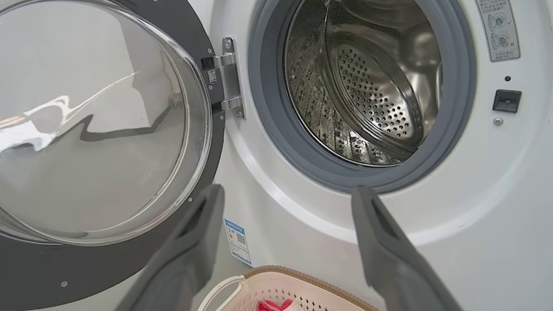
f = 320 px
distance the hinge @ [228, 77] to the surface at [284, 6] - 14.8 cm.
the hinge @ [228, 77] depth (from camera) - 53.4 cm.
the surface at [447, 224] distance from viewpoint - 39.4 cm.
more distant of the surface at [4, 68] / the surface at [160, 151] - The surface at [160, 151].
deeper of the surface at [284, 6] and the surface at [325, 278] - The surface at [325, 278].
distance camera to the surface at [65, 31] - 36.1 cm.
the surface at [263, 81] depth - 51.6 cm.
